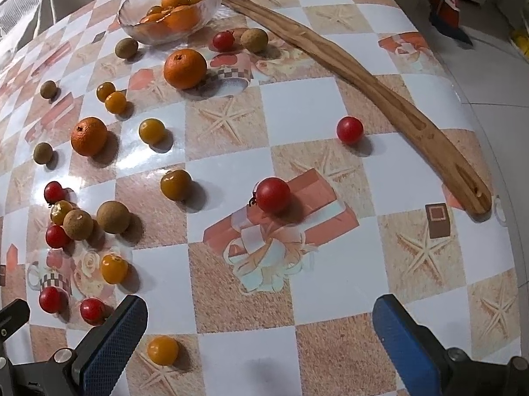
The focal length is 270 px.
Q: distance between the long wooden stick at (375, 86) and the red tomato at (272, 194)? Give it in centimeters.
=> 12.9 centimeters
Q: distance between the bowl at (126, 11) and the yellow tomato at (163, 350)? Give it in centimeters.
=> 35.3 centimeters
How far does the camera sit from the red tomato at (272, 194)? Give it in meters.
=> 0.165 meters
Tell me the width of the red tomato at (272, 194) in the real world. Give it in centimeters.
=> 2.5 centimeters
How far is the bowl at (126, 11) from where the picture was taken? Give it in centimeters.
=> 21.6 centimeters
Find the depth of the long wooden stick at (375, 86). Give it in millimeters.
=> 185 millimeters
